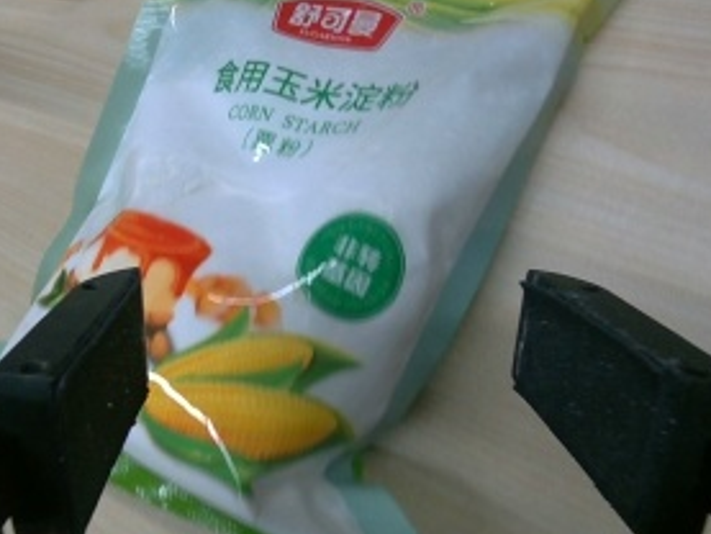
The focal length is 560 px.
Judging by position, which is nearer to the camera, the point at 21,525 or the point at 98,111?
the point at 21,525

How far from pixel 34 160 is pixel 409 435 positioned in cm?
18.4

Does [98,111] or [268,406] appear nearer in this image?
[268,406]

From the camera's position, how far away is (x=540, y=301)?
0.097 m

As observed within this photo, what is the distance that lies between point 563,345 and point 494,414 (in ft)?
0.230

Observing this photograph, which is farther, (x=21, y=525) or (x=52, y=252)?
(x=52, y=252)

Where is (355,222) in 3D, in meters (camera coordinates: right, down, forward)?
(0.000, -0.011, 0.134)

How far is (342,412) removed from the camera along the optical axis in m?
0.125

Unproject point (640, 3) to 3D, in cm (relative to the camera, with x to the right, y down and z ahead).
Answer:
(8.1, -7.6, 17.2)

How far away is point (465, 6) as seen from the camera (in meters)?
0.174

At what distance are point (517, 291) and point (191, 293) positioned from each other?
0.089 m

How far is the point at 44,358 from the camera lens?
64 millimetres

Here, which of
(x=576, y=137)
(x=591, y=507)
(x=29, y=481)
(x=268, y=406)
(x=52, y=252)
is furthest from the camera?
(x=52, y=252)

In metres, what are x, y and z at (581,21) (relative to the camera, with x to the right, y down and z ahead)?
(0.064, -0.071, 0.170)

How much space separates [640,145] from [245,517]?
141mm

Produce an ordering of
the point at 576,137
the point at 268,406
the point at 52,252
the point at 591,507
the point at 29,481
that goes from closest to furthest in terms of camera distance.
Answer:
1. the point at 29,481
2. the point at 268,406
3. the point at 591,507
4. the point at 576,137
5. the point at 52,252

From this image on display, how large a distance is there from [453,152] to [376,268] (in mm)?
41

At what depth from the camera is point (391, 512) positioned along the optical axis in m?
0.130

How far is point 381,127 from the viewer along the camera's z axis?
0.497 feet

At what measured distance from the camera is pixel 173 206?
14.8cm

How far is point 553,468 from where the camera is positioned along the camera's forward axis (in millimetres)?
149

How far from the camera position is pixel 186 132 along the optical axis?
0.163 m

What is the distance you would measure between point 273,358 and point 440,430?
59 millimetres
